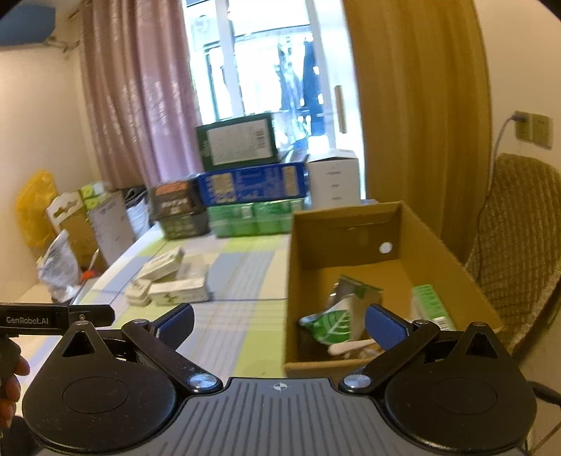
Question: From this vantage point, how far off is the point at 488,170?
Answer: Somewhere near 27.6 in.

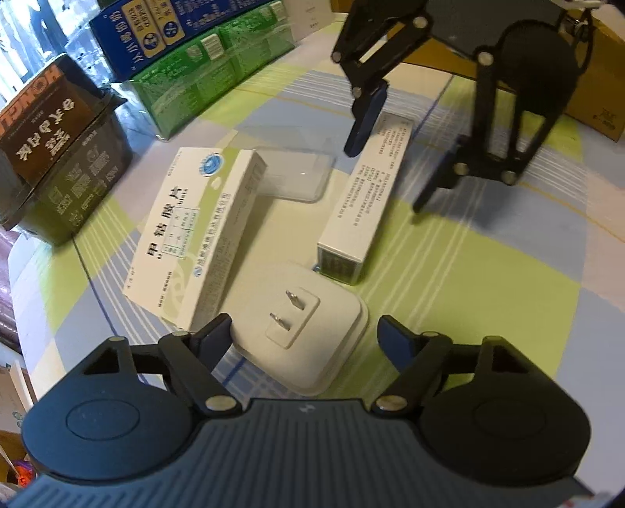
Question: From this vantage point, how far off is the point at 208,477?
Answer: Somewhere near 1.5 in.

